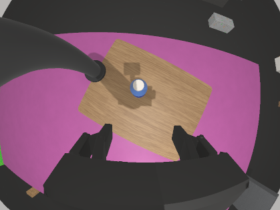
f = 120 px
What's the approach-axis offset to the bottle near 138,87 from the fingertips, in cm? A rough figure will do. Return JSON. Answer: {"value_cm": 20}
